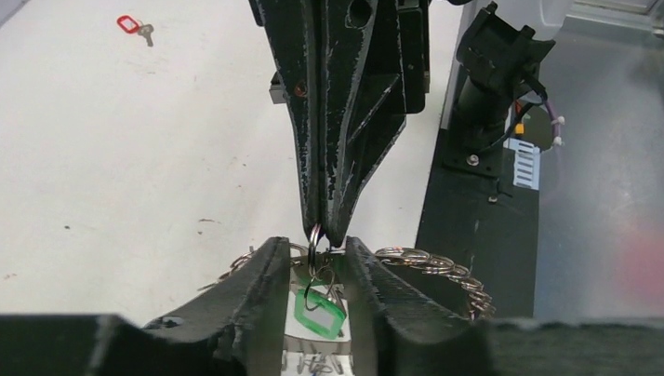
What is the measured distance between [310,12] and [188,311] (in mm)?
107

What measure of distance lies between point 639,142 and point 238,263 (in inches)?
20.32

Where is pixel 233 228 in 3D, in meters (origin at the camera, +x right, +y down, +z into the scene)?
(-0.110, 0.045, 0.449)

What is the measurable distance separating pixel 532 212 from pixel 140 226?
0.443 metres

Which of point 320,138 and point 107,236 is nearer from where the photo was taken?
point 320,138

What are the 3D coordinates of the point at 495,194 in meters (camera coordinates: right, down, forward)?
(0.187, 0.008, 0.469)

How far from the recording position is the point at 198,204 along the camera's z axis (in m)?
0.464

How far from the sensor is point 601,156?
1.660 ft

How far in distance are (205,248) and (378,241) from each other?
0.190m

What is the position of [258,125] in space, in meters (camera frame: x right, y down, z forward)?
(-0.095, -0.081, 0.521)

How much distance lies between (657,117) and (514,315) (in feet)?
1.163

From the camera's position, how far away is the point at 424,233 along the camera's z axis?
0.447 m

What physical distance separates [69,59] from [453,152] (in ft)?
1.837

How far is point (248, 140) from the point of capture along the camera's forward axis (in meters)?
0.510

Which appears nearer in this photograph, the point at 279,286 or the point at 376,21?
the point at 279,286

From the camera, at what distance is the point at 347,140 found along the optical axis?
15.5 cm

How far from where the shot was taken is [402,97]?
0.601 feet

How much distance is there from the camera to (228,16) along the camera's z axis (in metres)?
0.628

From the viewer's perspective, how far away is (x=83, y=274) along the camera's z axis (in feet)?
1.375

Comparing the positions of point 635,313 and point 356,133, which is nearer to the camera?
point 356,133

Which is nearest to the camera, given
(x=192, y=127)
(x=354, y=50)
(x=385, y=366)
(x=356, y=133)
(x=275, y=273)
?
(x=385, y=366)

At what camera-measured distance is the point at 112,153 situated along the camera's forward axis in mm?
498

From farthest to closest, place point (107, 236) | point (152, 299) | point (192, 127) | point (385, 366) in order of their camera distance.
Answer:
1. point (192, 127)
2. point (107, 236)
3. point (152, 299)
4. point (385, 366)
